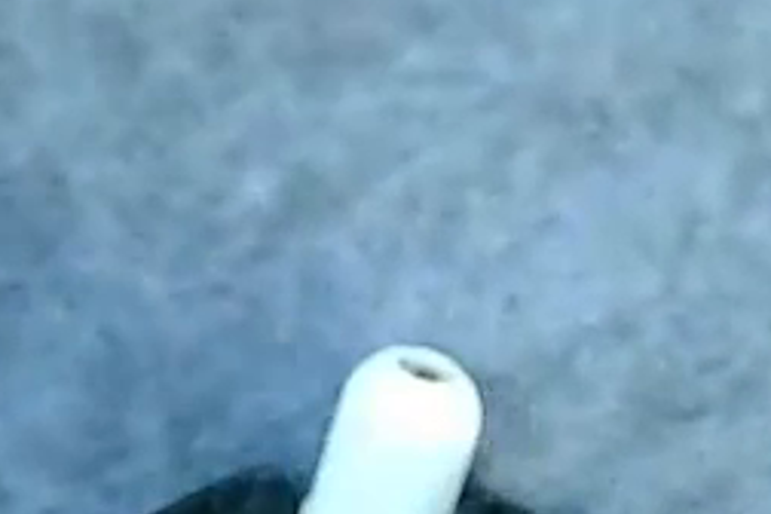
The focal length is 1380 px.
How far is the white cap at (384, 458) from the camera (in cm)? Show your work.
True size ~ 1.2 cm
Opposite edges: (329, 439), (462, 485)
Size in the image = sqrt((462 - 329)**2 + (485 - 439)**2) = 141 px
Distance = focal length * true size / size in the image = 1380 * 1.2 / 141 = 11.7 cm
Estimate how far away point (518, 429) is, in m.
0.125
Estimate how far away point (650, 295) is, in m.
0.119
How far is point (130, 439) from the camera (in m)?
0.127
